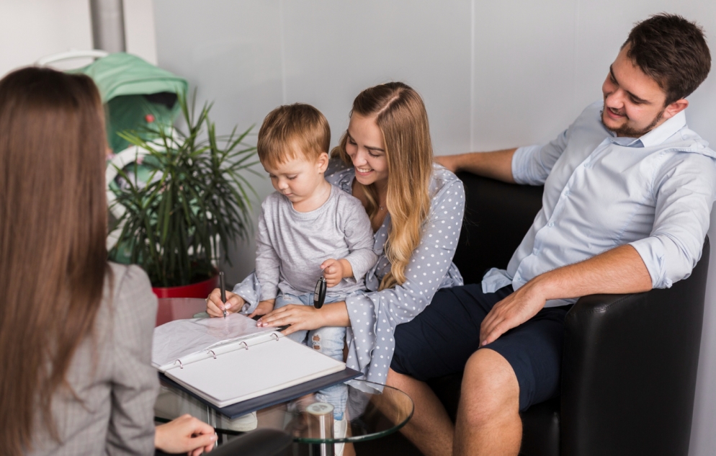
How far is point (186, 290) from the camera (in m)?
3.154
